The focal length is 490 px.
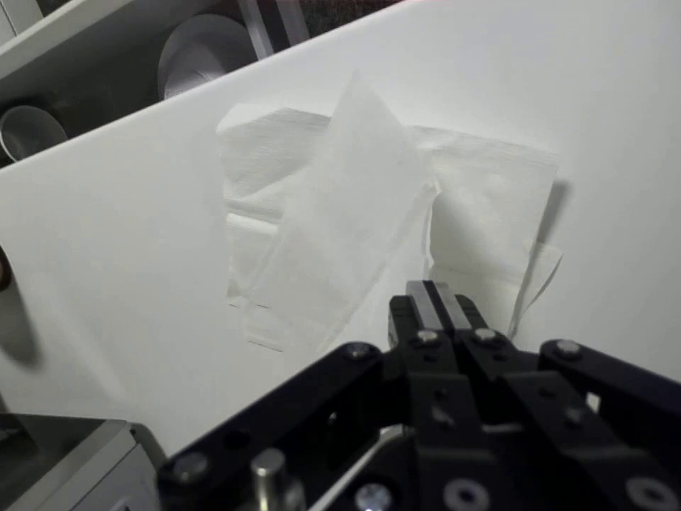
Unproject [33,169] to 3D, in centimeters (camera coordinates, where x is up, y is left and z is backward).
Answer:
(7.5, 26.7, -41.8)

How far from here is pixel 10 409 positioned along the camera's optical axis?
63.3 cm

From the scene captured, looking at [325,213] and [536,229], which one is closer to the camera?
[536,229]

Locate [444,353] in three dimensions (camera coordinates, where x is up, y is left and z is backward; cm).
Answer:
(-2.4, -2.6, -12.0)

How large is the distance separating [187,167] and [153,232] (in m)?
0.07

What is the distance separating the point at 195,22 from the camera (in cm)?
50.8

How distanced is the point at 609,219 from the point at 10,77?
57.2 centimetres

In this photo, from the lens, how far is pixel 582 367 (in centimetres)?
11.4

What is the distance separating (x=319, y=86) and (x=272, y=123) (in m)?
0.04

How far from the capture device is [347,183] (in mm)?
297

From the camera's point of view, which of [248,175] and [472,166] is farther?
[248,175]

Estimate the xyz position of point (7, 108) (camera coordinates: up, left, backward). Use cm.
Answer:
(18.9, 42.9, -61.9)

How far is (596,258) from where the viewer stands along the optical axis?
264 millimetres

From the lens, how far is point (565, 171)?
0.25m

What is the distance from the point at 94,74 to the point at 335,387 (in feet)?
2.08

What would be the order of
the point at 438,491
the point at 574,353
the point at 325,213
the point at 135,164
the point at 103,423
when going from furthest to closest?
the point at 103,423 → the point at 135,164 → the point at 325,213 → the point at 574,353 → the point at 438,491

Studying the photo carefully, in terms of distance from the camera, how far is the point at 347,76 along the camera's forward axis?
0.28 metres

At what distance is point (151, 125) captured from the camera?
34.7 cm

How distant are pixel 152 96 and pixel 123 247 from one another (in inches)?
9.87

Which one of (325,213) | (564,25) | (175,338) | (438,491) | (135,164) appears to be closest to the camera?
(438,491)

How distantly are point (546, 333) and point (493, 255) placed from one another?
59mm

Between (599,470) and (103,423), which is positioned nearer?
(599,470)

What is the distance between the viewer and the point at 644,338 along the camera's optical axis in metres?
0.27
